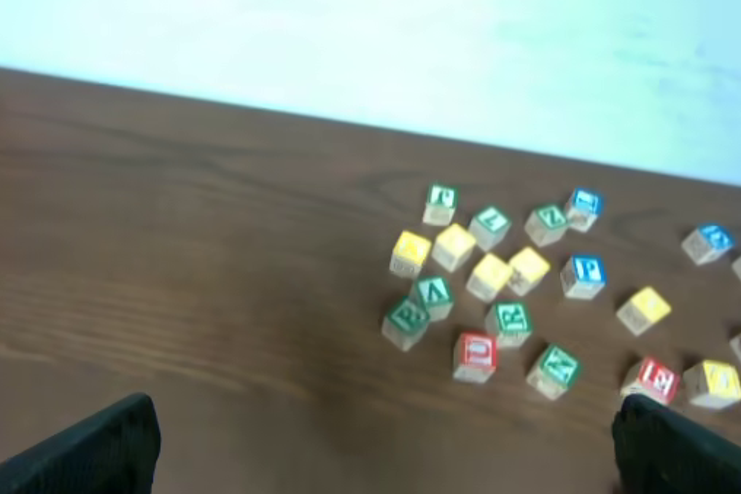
1. Should you shift left or right to be lined up with the block at (474,349)? Reply in plain English.
The block at (474,349)? right.
2. Measure how far the cube at (711,379) is from the gripper's fingertips. Roughly is fine. Reply in plain English.
About 43 cm from the cube at (711,379).
3. fingertips to the block at (474,349), forward component along the gripper's pointing direction only? Roughly is fine. Reply in plain English.
About 25 cm.
